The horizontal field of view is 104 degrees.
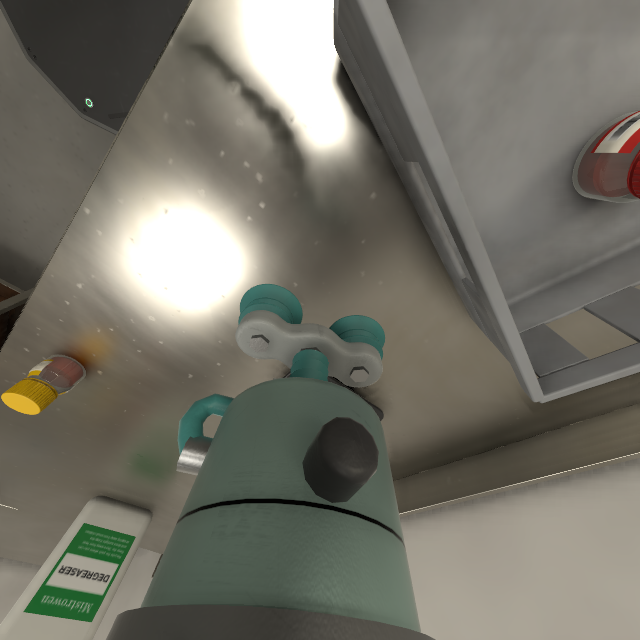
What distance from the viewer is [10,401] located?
31.7 centimetres

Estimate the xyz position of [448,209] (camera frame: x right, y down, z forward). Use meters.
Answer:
(0.066, -0.057, 0.128)

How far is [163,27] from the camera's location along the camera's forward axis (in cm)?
60.9

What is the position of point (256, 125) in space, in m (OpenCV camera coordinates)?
(-0.053, -0.163, 0.207)

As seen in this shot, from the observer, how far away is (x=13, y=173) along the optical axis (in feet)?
3.387

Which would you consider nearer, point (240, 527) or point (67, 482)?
point (240, 527)

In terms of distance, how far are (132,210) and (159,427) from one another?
387 mm

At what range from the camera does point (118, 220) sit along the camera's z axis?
25.5 cm

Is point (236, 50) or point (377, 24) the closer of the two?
point (377, 24)

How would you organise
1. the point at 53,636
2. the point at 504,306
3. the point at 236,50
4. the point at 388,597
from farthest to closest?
the point at 53,636 → the point at 236,50 → the point at 504,306 → the point at 388,597

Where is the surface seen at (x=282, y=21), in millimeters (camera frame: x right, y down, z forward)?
(-26, -211, 175)

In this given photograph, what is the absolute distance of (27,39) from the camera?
0.631 meters

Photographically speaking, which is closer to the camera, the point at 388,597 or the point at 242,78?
the point at 388,597

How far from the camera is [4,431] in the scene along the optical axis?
0.488 m

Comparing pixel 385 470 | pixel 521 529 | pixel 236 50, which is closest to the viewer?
pixel 385 470

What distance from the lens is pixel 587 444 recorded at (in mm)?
371

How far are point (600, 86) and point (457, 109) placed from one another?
10.0 cm

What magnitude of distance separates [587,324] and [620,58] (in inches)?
9.89

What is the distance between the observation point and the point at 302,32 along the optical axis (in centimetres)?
17.7

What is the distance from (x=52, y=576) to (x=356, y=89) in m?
0.955

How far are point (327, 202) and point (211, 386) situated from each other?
318 millimetres

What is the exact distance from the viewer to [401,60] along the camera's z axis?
0.322 ft

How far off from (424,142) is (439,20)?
13.9 centimetres
